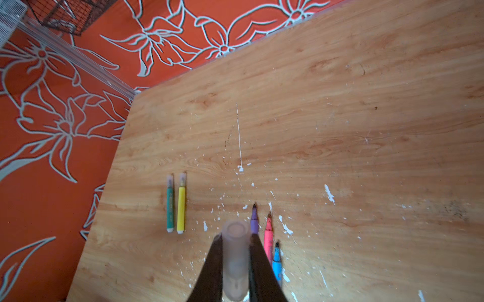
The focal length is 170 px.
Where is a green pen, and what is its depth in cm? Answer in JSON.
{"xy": [170, 209], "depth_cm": 42.0}
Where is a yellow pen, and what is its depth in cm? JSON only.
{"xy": [180, 221], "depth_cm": 39.1}
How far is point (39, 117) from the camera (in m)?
0.533
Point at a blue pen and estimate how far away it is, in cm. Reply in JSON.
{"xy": [276, 261], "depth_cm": 27.2}
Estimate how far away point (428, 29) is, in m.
0.296
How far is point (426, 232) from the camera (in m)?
0.215
